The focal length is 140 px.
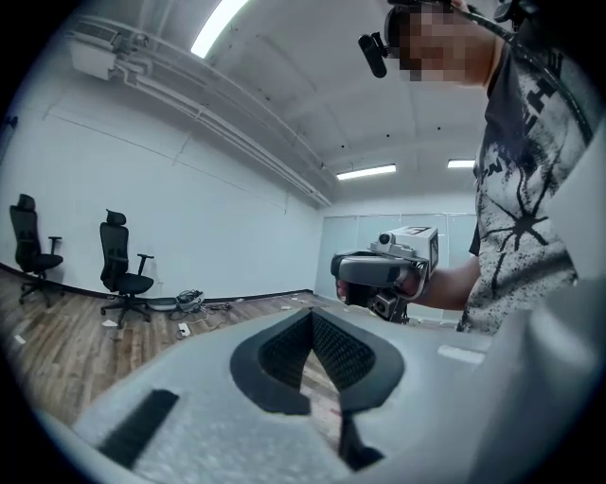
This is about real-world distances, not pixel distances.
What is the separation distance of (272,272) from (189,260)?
1794 mm

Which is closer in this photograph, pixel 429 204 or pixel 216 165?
pixel 216 165

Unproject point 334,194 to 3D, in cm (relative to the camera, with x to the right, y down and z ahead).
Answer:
(93.5, -152.7, 454.6)

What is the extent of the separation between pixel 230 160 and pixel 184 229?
153.1 cm

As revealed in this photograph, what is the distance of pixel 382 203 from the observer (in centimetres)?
360.2

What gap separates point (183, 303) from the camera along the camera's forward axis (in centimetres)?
160.0

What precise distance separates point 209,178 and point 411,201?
451.1 centimetres

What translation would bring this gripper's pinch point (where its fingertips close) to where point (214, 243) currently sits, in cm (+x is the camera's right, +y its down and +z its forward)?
(-161.7, 0.4, 213.1)

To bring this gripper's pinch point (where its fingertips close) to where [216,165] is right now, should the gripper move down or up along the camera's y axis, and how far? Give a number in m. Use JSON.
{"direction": "up", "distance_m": 1.396}

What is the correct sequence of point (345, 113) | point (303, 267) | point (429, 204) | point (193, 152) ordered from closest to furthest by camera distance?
point (193, 152) → point (345, 113) → point (429, 204) → point (303, 267)

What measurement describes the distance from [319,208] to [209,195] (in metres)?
3.42

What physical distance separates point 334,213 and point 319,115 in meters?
2.75

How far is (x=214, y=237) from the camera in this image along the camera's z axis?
223.8cm

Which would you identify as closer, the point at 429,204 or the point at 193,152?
the point at 193,152

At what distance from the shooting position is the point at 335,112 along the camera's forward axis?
2.24 m

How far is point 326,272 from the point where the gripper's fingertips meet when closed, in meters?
4.21

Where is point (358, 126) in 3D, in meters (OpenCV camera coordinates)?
(1.113, -2.456, 2.476)

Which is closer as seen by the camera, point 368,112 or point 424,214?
point 368,112

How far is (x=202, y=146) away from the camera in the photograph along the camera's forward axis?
189.1cm

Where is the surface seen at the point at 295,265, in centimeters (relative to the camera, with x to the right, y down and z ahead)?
(-29.5, 70.0, 392.7)

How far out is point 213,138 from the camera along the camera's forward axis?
2011 millimetres

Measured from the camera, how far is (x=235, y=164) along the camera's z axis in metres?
2.43

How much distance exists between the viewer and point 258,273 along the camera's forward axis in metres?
2.98

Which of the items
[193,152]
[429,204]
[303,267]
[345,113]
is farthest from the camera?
[303,267]

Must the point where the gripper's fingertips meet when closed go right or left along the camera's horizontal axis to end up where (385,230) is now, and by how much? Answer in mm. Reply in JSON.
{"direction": "right", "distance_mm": 2055}

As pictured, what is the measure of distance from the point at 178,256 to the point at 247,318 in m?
1.47

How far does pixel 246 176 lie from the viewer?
2647mm
